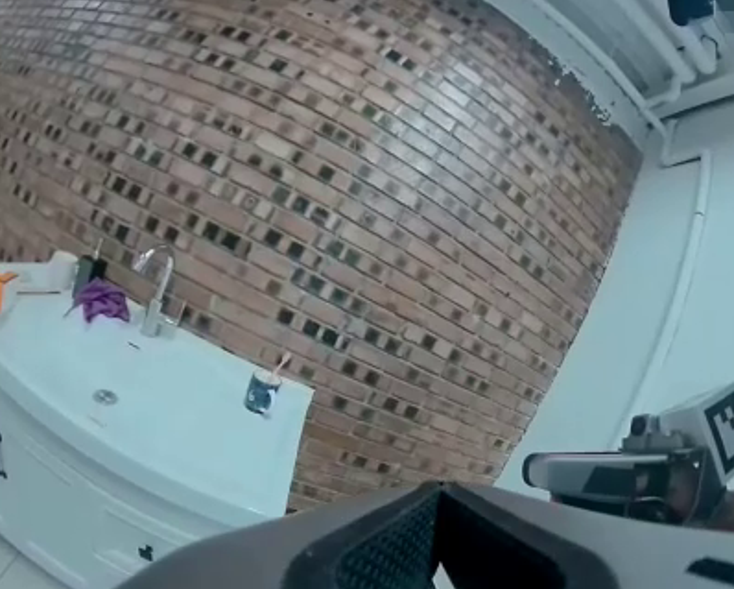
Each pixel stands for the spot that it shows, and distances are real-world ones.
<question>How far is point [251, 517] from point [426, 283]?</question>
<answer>74.3 centimetres</answer>
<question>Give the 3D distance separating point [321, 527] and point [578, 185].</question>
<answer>130.7 centimetres</answer>
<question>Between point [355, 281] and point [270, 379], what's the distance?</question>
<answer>36.3 centimetres</answer>
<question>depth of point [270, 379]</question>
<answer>68.3 centimetres</answer>
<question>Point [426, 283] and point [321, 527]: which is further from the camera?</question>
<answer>point [426, 283]</answer>
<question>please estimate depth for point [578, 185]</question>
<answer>91.0 centimetres</answer>
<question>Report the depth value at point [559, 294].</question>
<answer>91.4 centimetres</answer>
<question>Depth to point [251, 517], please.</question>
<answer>33.8 centimetres</answer>
